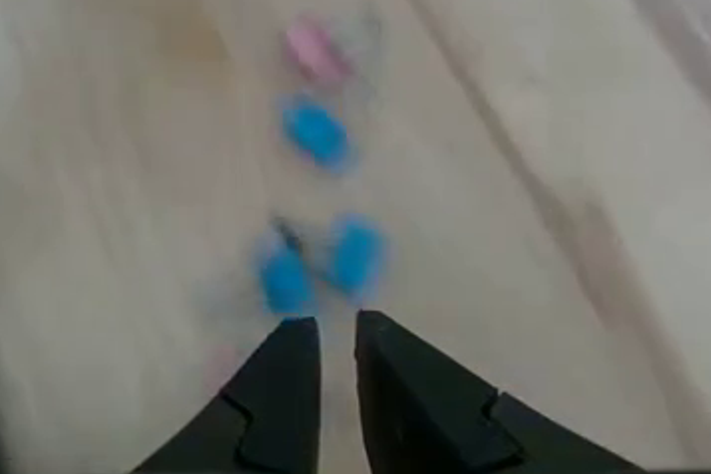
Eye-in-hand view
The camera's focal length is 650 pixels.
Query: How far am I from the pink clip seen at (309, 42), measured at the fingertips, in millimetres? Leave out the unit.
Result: 79
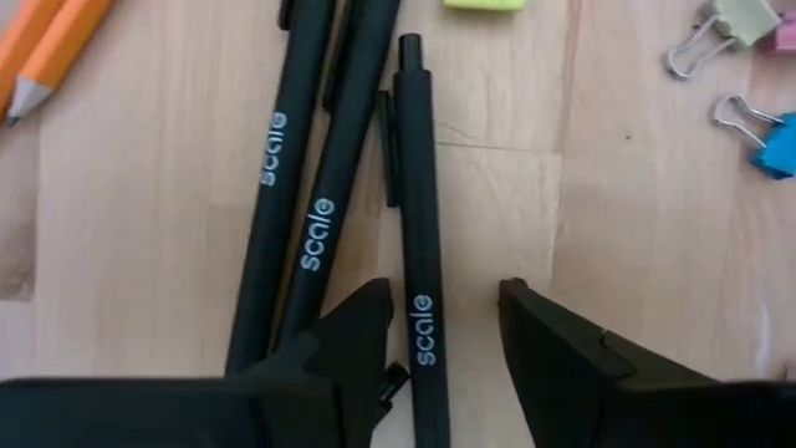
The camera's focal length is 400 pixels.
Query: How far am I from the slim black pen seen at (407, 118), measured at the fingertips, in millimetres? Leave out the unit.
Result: 48
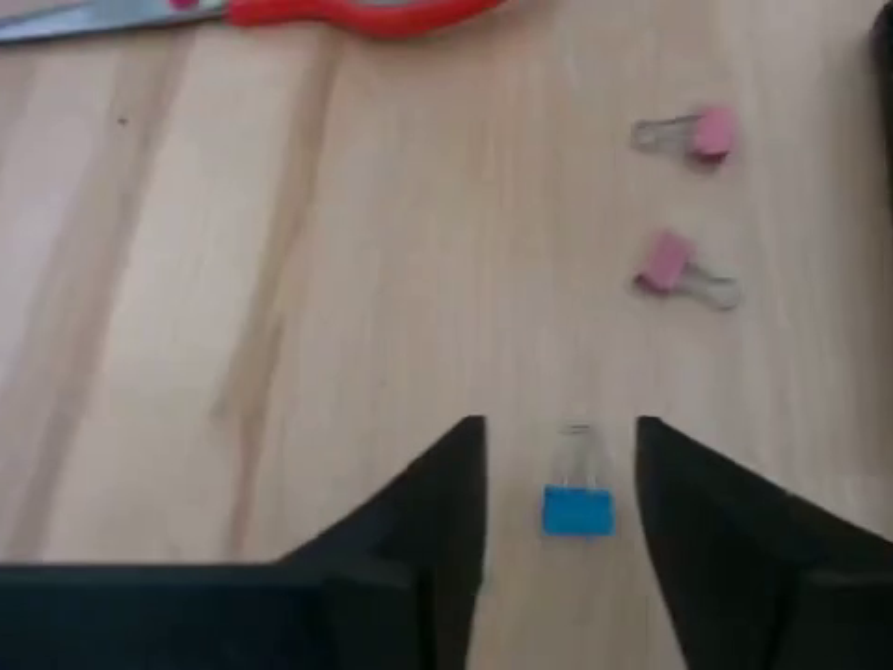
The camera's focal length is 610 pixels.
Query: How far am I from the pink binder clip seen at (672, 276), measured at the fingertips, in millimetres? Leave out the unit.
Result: 62
